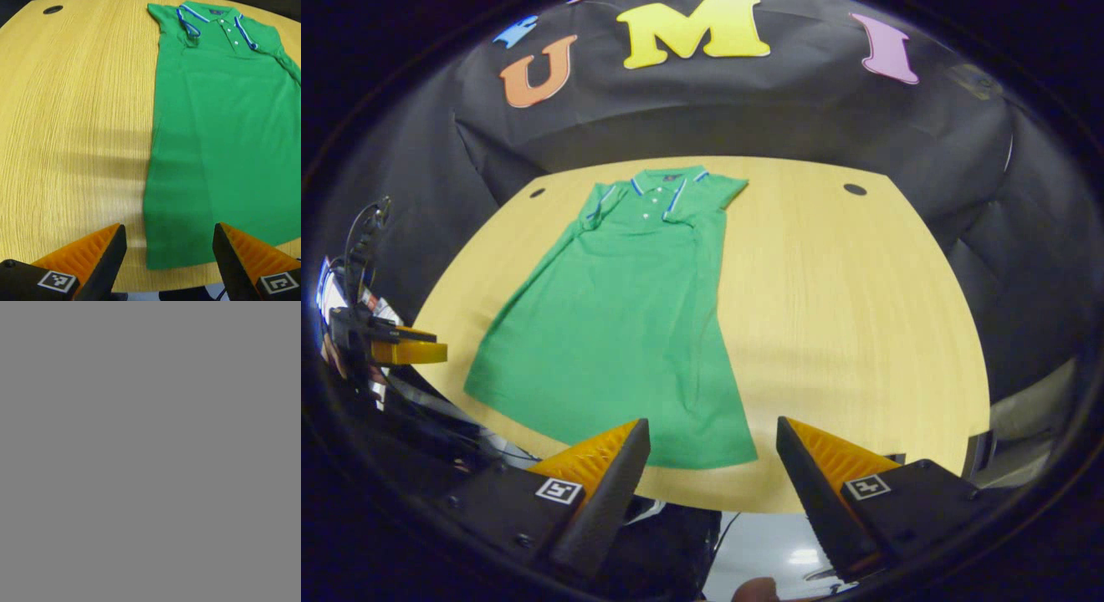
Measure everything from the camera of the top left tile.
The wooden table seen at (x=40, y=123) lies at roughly 24.3 cm from the camera.
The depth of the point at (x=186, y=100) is 26.6 cm.
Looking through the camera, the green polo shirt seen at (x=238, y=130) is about 25.1 cm away.
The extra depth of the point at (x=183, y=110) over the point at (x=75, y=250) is 15.3 cm.
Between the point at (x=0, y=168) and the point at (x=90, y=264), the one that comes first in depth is the point at (x=90, y=264).
